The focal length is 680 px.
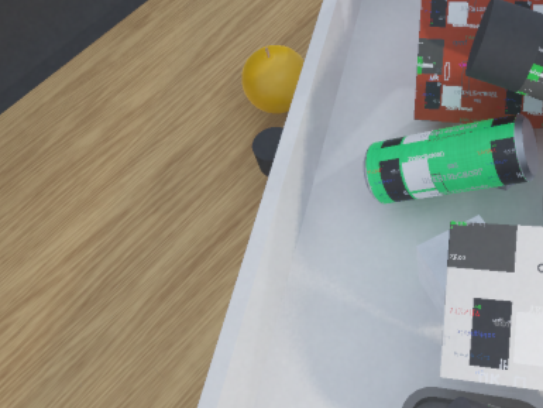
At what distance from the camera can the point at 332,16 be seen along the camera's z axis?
0.627 meters

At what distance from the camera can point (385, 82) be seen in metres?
0.664

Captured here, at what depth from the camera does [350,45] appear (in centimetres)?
70.3

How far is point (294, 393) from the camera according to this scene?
1.681ft

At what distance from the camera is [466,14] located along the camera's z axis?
545 millimetres

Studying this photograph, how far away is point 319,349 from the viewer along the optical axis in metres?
0.527

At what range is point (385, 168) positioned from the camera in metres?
0.543
